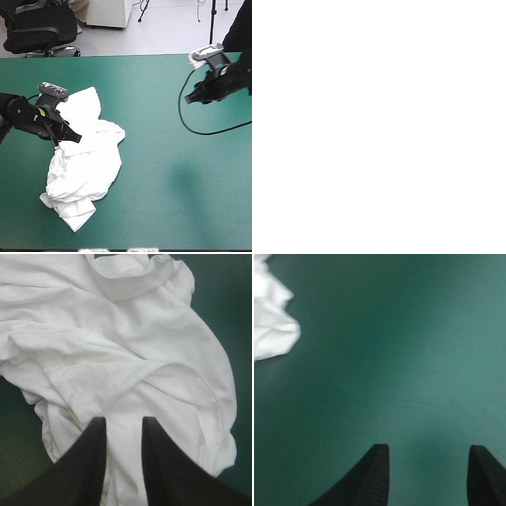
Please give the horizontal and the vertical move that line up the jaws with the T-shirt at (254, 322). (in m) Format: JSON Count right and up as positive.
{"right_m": -0.197, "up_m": 0.019}
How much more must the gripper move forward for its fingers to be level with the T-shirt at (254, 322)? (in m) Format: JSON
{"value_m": 0.249}
